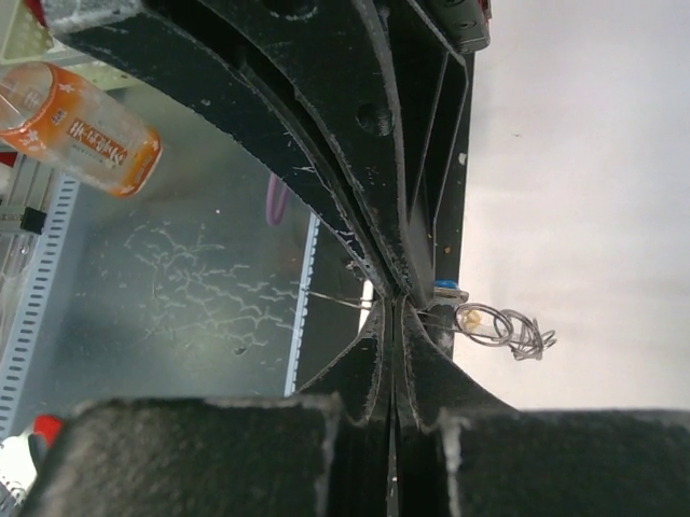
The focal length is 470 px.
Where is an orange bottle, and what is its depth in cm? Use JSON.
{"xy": [56, 117], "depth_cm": 44.7}
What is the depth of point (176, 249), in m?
0.537
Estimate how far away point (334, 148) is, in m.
0.107
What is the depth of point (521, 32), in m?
0.515
